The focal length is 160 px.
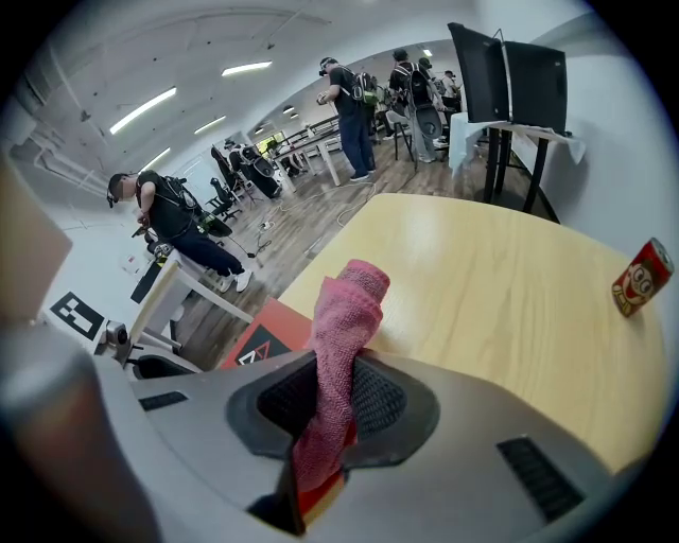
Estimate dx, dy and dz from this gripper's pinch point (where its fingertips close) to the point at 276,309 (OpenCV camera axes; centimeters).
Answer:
(-6.5, -0.3, 7.0)

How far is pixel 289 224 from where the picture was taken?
2.095 m

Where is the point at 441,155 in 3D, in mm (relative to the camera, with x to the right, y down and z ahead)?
(1651, -1769, 1986)

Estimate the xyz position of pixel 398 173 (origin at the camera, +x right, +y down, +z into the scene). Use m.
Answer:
(0.845, -1.305, 1.989)

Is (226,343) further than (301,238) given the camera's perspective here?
No

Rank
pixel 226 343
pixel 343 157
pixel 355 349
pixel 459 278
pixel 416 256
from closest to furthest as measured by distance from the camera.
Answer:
pixel 355 349
pixel 459 278
pixel 416 256
pixel 226 343
pixel 343 157

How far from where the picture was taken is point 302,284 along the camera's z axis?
0.238m

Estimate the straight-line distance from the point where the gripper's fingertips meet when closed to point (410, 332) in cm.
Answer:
8.7

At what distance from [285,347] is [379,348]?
3.57 inches

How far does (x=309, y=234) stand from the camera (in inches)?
68.22

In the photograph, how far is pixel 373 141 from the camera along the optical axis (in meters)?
3.444

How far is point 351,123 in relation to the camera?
1.667m

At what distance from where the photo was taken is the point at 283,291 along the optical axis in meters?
1.332

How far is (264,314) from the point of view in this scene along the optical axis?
176 millimetres

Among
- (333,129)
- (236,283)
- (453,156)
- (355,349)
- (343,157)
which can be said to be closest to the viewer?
(355,349)

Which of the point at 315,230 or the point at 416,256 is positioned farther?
the point at 315,230

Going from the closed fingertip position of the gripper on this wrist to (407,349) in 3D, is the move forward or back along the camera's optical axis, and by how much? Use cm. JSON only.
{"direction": "forward", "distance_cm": 2.8}

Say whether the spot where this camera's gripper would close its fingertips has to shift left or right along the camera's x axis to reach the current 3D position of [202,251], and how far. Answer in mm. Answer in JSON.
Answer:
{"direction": "left", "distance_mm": 1213}

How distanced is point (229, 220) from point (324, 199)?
3.125m

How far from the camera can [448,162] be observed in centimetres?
177.6

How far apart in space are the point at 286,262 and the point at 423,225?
1.482 m

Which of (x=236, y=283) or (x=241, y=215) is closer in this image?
(x=236, y=283)

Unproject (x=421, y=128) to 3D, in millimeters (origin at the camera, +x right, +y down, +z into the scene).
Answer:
(1139, -1876, 1636)

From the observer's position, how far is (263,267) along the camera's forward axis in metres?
1.663

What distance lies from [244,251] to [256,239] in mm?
254

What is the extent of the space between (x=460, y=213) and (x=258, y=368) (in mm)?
309

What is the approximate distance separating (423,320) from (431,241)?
11.5cm
